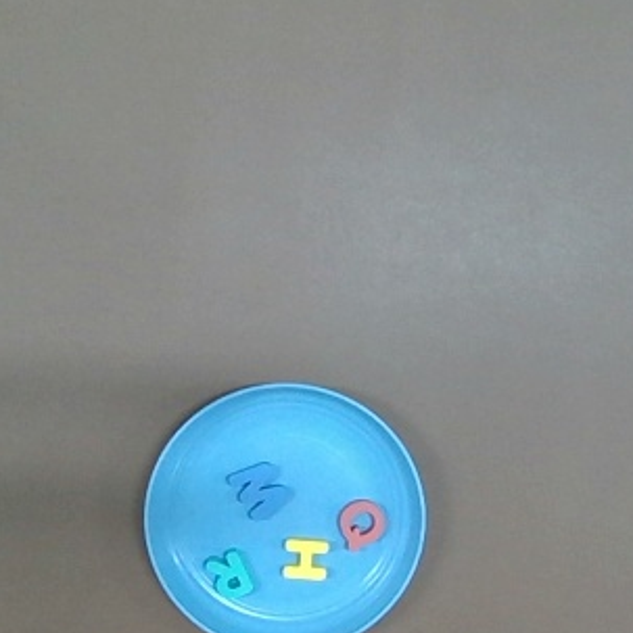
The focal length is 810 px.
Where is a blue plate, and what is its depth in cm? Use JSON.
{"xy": [287, 494], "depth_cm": 58.5}
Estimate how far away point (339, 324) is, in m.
0.578
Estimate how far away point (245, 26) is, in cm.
54.9
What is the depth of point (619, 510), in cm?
60.8
